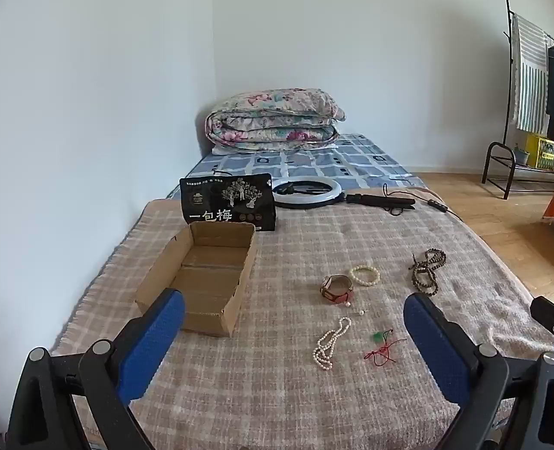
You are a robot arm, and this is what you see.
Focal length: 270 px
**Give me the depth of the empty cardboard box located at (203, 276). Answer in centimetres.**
The camera is 51.1 cm from the empty cardboard box located at (203, 276).

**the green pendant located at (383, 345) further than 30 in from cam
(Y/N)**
N.

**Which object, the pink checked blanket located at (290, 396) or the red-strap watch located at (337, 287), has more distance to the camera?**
the red-strap watch

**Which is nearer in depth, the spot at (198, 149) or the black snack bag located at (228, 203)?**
The black snack bag located at (228, 203), I think.

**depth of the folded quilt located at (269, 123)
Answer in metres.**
The depth is 1.310 m.

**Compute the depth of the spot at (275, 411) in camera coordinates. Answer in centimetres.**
It's roughly 27.8 cm from the lens.

